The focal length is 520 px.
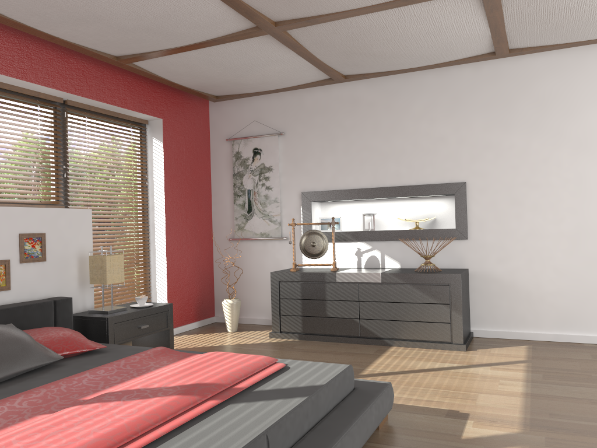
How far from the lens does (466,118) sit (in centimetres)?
460

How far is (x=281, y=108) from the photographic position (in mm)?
5360

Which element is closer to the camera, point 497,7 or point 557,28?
point 497,7

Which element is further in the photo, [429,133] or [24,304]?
[429,133]

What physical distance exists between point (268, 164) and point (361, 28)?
2.15m

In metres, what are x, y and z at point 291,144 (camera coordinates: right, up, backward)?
(-0.07, 0.82, -5.32)

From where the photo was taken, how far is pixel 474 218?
457cm

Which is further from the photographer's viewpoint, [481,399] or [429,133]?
[429,133]

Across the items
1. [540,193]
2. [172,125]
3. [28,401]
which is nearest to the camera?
[28,401]

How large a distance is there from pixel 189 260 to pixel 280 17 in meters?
2.78

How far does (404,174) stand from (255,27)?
202cm

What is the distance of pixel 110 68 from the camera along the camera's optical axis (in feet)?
14.5

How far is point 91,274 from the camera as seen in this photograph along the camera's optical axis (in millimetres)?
3836

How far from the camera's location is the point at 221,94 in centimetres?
526

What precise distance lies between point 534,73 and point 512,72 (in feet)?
0.59

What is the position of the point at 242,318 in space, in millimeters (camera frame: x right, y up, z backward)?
(-597, -1009, -5541)

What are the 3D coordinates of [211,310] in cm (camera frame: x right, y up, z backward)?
(-95, -94, -566)

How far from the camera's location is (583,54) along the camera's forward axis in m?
4.21

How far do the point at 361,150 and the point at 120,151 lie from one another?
7.42 feet

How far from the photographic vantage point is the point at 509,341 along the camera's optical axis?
4.35 metres

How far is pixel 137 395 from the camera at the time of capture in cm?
204

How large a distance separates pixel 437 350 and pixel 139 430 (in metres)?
2.91

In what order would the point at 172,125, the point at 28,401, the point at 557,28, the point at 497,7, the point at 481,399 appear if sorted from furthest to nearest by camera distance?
1. the point at 172,125
2. the point at 557,28
3. the point at 497,7
4. the point at 481,399
5. the point at 28,401
